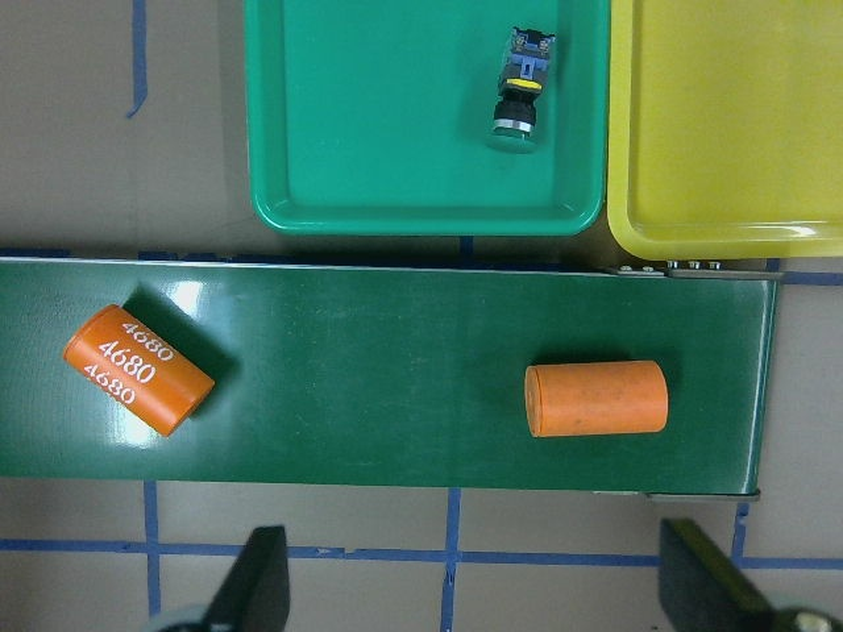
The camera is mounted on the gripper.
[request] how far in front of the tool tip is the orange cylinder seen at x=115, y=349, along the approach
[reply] Still 22.6 centimeters.
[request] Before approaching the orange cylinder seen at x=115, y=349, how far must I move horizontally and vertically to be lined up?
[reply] Shift 20.6 centimeters to the left and 1.2 centimeters up.
